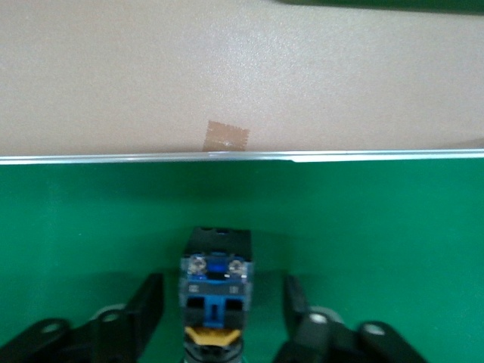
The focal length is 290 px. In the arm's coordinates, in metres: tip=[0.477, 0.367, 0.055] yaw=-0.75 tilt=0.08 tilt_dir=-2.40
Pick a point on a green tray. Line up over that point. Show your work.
Green tray: at (380, 237)
Going straight down, the gripper lands at: (224, 289)
Offset right in the image: about 0.081 m
Offset up in the image: about 0.033 m
Image right, in the arm's axes = (cos(yaw), sin(yaw)) = (cos(-0.75), sin(-0.75)) = (0.732, -0.682)
Image up, in the arm's axes = (-sin(yaw), cos(yaw)) = (0.682, 0.732)
Move = offset right * image right + offset up * image up = 0.081 * (0.732, -0.682) + 0.033 * (0.682, 0.732) = (0.082, -0.031) m
Target = tip + move = (0.477, 0.367) + (0.082, -0.031) = (0.559, 0.336) m
Length of the move = sqrt(0.082^2 + (-0.031)^2) = 0.088 m
Lined up already (within 0.02 m)? 0.088 >= 0.02, so no
